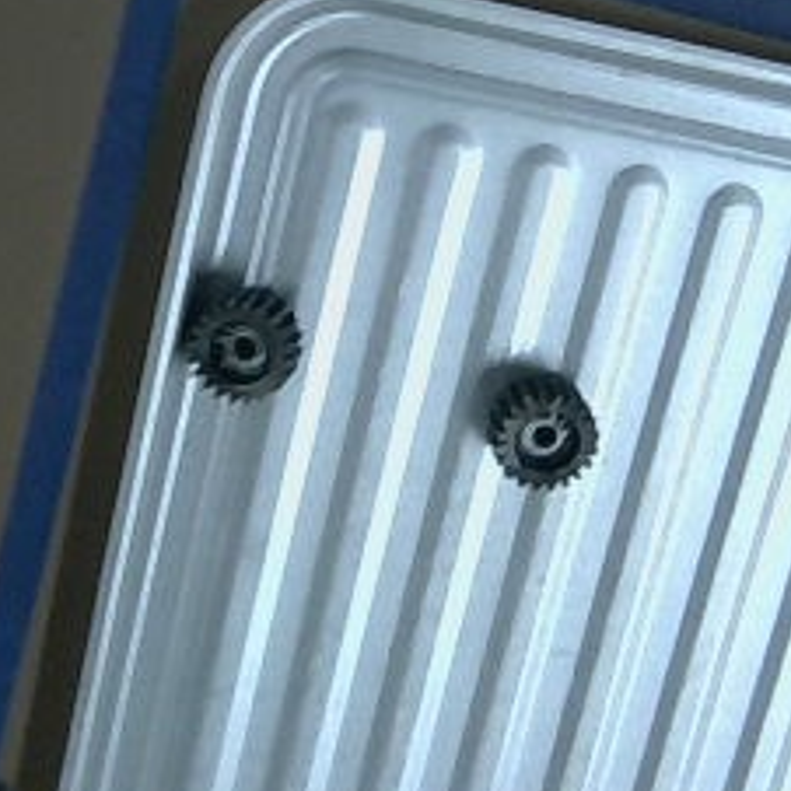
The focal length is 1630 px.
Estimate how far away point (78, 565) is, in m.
0.339
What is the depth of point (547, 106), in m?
0.321
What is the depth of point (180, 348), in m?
0.322
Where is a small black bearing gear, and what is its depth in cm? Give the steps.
Pixel: (537, 418)
Opposite edges: (515, 380), (565, 480)
Span in pixels = √((565 − 515)² + (480 − 380)²) = 112 px
True span ≈ 2.2 cm
Depth = focal length × true span ÷ span in pixels = 1630 × 2.2 ÷ 112 = 32.0 cm
